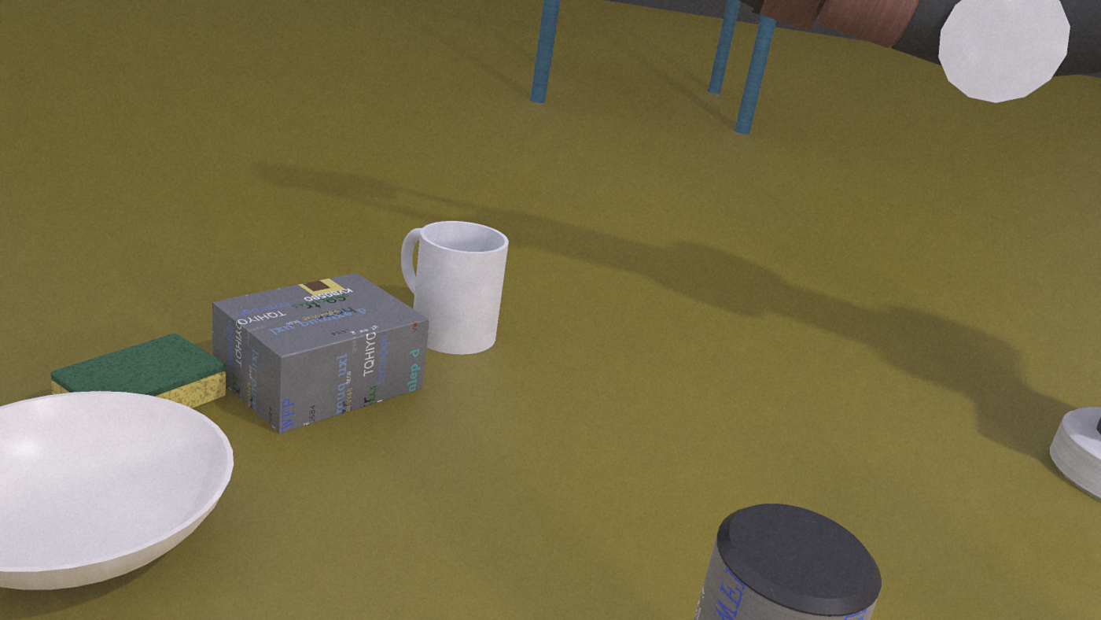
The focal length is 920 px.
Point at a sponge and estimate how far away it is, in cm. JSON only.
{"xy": [149, 372], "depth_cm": 59.6}
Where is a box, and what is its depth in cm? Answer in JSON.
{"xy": [318, 348], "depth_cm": 59.6}
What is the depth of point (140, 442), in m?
0.539
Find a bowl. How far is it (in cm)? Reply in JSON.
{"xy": [101, 485], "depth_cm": 52.3}
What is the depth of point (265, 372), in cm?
59.7
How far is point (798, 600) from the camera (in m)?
0.342
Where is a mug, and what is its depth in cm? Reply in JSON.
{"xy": [457, 283], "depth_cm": 71.2}
